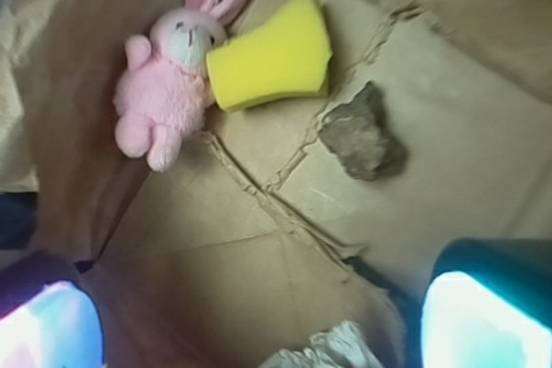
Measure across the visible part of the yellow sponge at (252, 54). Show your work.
True size: about 5.2 cm
Edges: (206, 62), (329, 41)
Size in the image = sqrt((329 - 206)^2 + (62 - 41)^2) = 125 px
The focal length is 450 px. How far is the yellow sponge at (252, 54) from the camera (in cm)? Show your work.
Depth = focal length * true size / size in the image = 450 * 5.2 / 125 = 18.7 cm
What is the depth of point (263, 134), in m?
0.214
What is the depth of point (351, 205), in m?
0.195
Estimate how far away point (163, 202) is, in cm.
22.6
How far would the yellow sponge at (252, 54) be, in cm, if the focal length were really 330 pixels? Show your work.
Depth = focal length * true size / size in the image = 330 * 5.2 / 125 = 13.7 cm
